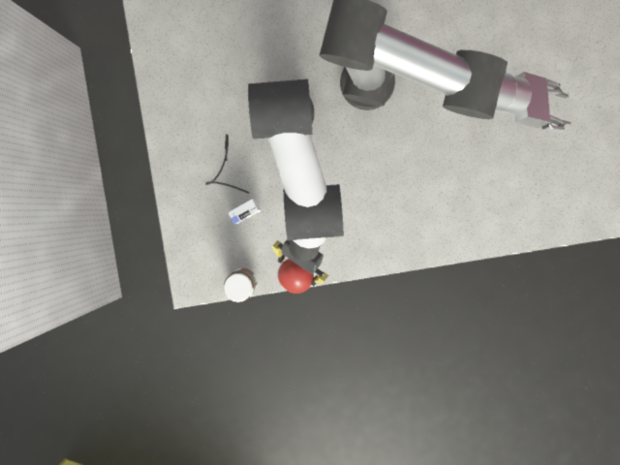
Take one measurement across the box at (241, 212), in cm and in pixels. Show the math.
Physical size ≈ 6.7 cm
Edge pixels: (232, 218), (257, 204)
Size in the image = √((257 - 232)² + (218 - 204)²) = 29 px
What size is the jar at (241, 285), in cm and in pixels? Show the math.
Physical size ≈ 6.5 cm
Edge pixels: (230, 274), (250, 294)
Size in the image = √((250 - 230)² + (294 - 274)²) = 28 px
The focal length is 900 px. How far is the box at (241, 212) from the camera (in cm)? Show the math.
Distance = focal length × physical size / size in the image = 900 × 6.7 / 29 = 207.9 cm
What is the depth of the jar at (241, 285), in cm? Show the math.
Distance = focal length × physical size / size in the image = 900 × 6.5 / 28 = 208.9 cm
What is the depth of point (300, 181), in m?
1.607
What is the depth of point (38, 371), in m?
3.136
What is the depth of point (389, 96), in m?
2.135
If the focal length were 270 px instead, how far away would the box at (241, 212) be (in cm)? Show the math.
Distance = focal length × physical size / size in the image = 270 × 6.7 / 29 = 62.4 cm
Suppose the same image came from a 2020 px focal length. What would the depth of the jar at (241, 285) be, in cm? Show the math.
Distance = focal length × physical size / size in the image = 2020 × 6.5 / 28 = 468.9 cm
